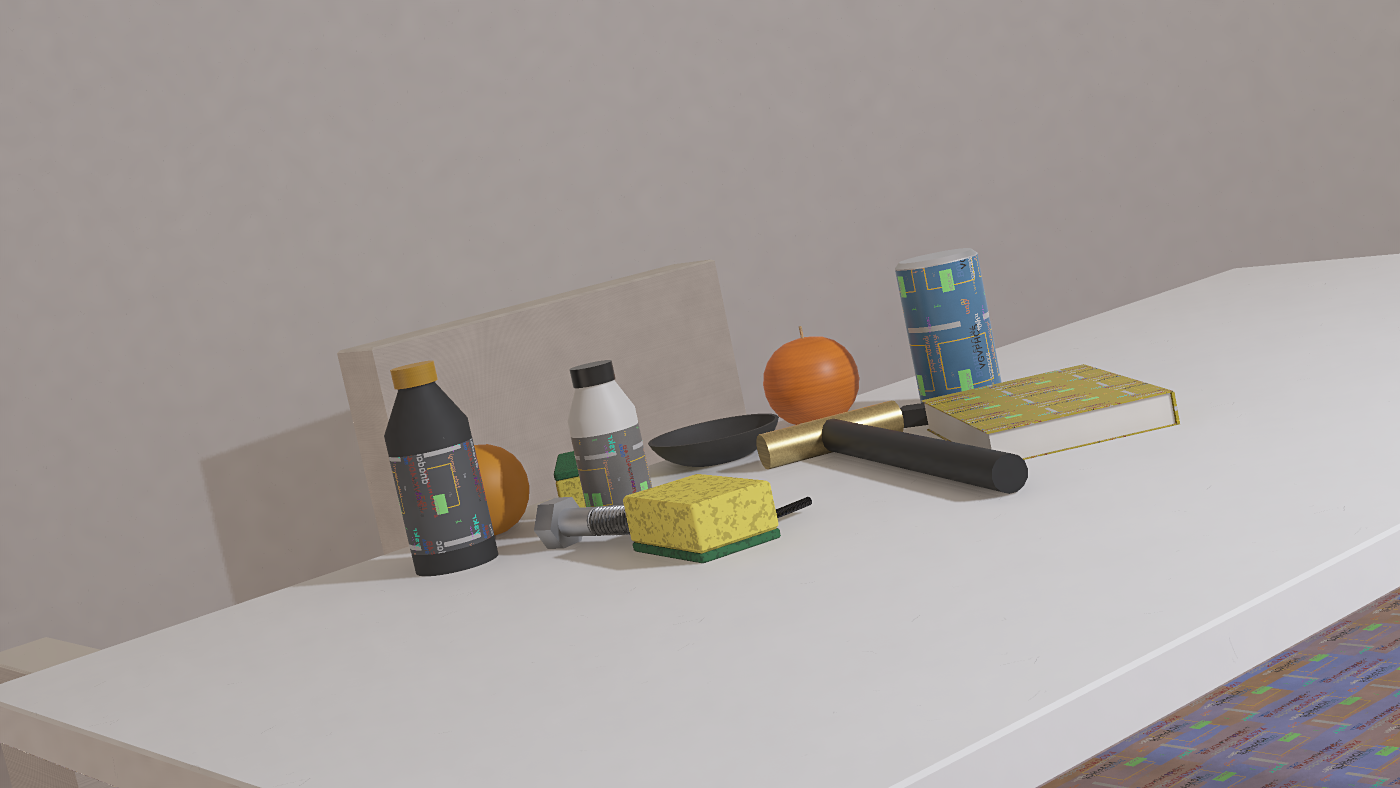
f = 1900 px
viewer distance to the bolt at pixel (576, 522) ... 4.2 feet
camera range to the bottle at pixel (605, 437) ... 4.3 feet
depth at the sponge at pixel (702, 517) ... 3.8 feet
